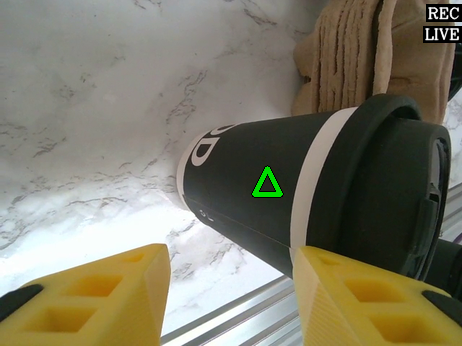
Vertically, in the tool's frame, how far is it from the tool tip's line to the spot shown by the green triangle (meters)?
up by 0.018 metres
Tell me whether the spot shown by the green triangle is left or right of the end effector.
right
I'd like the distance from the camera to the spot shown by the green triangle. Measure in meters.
0.107 metres
